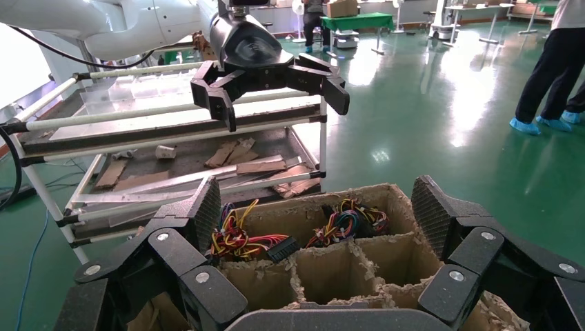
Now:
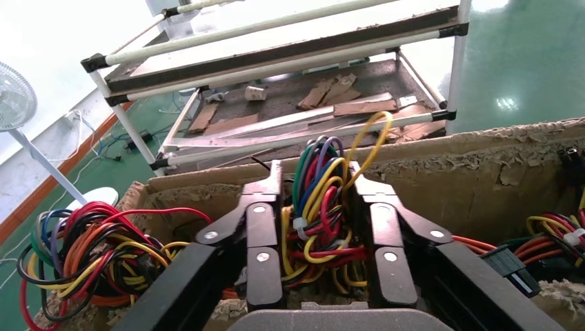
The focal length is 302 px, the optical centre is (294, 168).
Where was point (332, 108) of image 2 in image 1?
[235, 167]
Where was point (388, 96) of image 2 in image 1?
[280, 157]
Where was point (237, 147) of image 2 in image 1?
[151, 202]
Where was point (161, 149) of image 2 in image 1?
[68, 206]
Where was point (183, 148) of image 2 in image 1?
[92, 204]
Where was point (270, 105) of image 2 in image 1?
[180, 163]
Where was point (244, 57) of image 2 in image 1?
[164, 129]
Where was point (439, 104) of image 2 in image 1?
[315, 165]
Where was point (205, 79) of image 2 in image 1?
[128, 145]
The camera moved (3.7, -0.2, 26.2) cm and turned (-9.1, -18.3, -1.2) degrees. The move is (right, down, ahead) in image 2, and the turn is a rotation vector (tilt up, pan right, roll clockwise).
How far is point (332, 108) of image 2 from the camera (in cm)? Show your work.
In image 1: (235, 167)
Lens distortion: small
Without the rotation = (235, 167) rotated by (9.1, 18.3, 1.2) degrees = (333, 118)
Shift in y = 118 - 108 = 10 px
Pixels from centre = 118 - 168 = -50 px
Depth = (focal length * move down - pixels from centre * move ahead) / shift = (302 * (-0.2) - (-50) * 26.2) / 10 = (-60.4 - (-1310)) / 10 = 1249.6 / 10 = 125.0 cm
